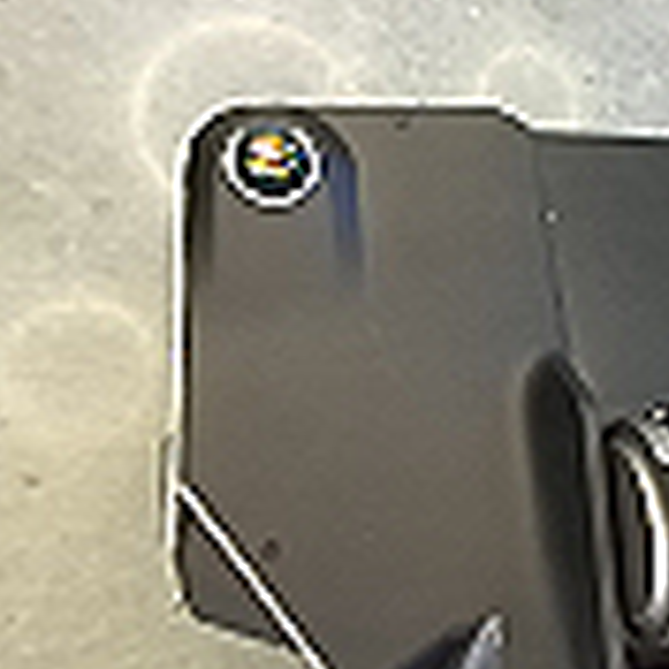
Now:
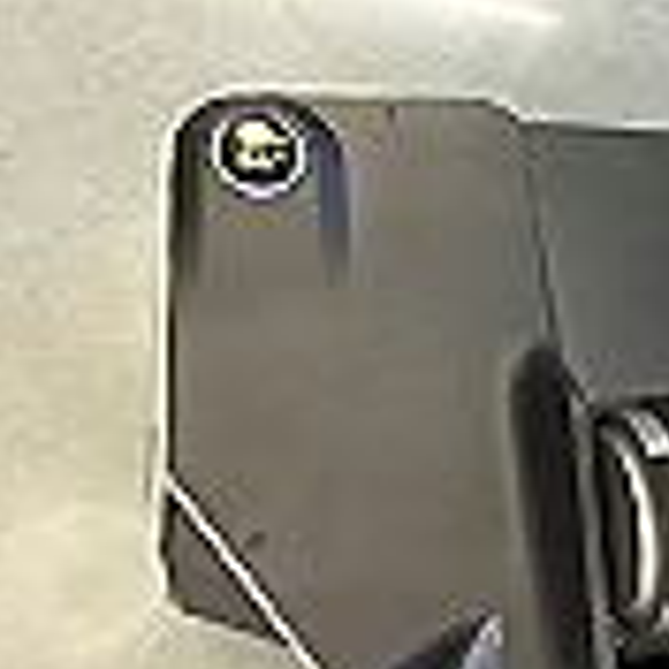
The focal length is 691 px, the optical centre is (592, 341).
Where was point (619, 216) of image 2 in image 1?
[628, 224]
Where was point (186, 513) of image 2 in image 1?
[200, 519]
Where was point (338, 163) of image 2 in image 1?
[352, 171]
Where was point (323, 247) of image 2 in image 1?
[336, 255]
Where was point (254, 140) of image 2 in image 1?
[269, 148]
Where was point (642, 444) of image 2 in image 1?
[654, 452]
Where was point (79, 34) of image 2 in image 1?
[94, 44]
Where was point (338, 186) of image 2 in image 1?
[351, 194]
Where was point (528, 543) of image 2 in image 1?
[539, 550]
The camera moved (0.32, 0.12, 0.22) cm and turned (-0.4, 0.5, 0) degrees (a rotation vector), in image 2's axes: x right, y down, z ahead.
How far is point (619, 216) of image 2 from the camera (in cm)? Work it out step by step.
In image 1: (628, 224)
Lens distortion: small
With the camera's turn undone = (628, 224) rotated by (0.4, -0.5, 0) degrees = (622, 219)
Parallax in x = 622 - 619 = 3 px, too small to triangulate
Depth ≈ 55.2 cm
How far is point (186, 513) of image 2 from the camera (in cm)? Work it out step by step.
In image 1: (200, 519)
Lens distortion: small
With the camera's turn undone = (200, 519) rotated by (0.4, -0.5, 0) degrees = (193, 515)
Parallax in x = 193 - 186 = 7 px, too small to triangulate
Depth ≈ 36.9 cm
